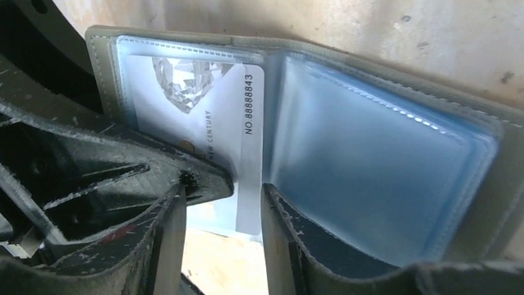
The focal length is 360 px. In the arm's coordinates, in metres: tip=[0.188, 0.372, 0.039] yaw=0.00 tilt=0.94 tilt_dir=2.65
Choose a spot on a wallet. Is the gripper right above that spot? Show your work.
Wallet: pixel (411, 163)
Going straight down, the gripper lands at: (224, 190)
Offset right in the picture ≈ 0.064 m
Offset up in the picture ≈ 0.038 m
Picture right, in the arm's axes = (cos(yaw), sin(yaw)) = (cos(0.00), sin(0.00)) = (1.000, 0.000)
Picture up, in the arm's axes = (-sin(yaw), cos(yaw)) = (0.000, 1.000)
Move = offset right × picture right + offset up × picture up = 0.064 × (1.000, 0.000) + 0.038 × (0.000, 1.000) = (0.064, 0.038) m
Goal = tip + move = (0.188, 0.372) + (0.064, 0.038) = (0.252, 0.410) m
Distance to move = √(0.064² + 0.038²) = 0.074 m
Lined up (within 0.02 m)? 0.074 ≥ 0.02, so no
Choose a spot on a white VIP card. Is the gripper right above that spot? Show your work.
White VIP card: pixel (195, 97)
Going straight down, the gripper lands at: (224, 190)
Offset right in the picture ≈ -0.011 m
Offset up in the picture ≈ 0.039 m
Picture right, in the arm's axes = (cos(yaw), sin(yaw)) = (cos(0.00), sin(0.00)) = (1.000, 0.000)
Picture up, in the arm's axes = (-sin(yaw), cos(yaw)) = (0.000, 1.000)
Move = offset right × picture right + offset up × picture up = -0.011 × (1.000, 0.000) + 0.039 × (0.000, 1.000) = (-0.011, 0.039) m
Goal = tip + move = (0.188, 0.372) + (-0.011, 0.039) = (0.177, 0.411) m
Distance to move = √((-0.011)² + 0.039²) = 0.041 m
Lined up (within 0.02 m)? 0.041 ≥ 0.02, so no
